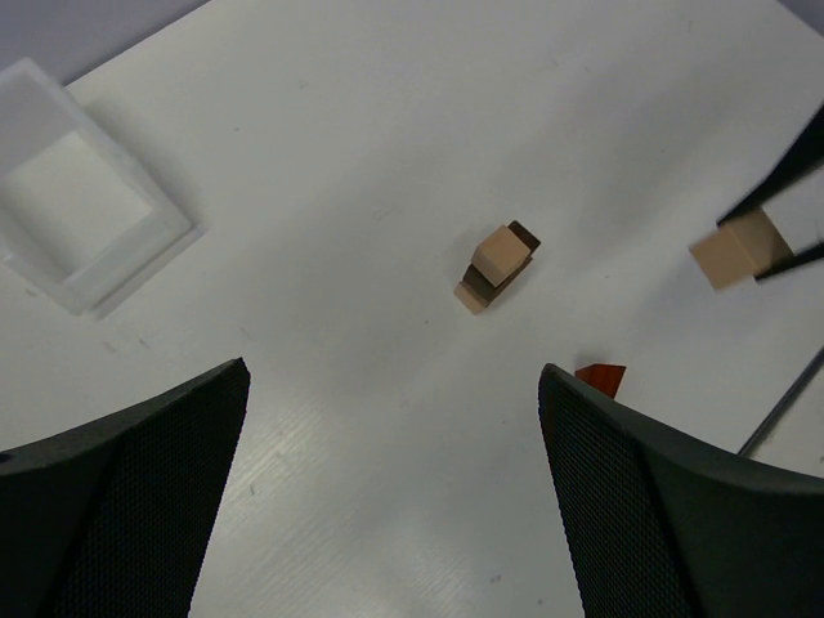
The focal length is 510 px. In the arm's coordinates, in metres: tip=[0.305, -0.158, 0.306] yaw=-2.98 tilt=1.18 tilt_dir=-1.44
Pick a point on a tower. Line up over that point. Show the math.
Tower: pixel (498, 267)
Going straight down, the gripper lands at: (379, 434)
Gap right in the picture ≈ 0.084 m
Gap up in the picture ≈ 0.115 m
Picture right, in the arm's axes = (cos(yaw), sin(yaw)) = (cos(-2.98), sin(-2.98)) = (-0.987, -0.161)
Picture up, in the arm's axes = (-sin(yaw), cos(yaw)) = (0.161, -0.987)
Move = gap right × picture right + gap up × picture up = 0.084 × (-0.987, -0.161) + 0.115 × (0.161, -0.987) = (-0.064, -0.127) m
Goal = tip + move = (0.305, -0.158) + (-0.064, -0.127) = (0.241, -0.285) m
Length of the move = √((-0.064)² + (-0.127)²) = 0.142 m
Lined up before the move (within 0.02 m)? 0.142 ≥ 0.02, so no
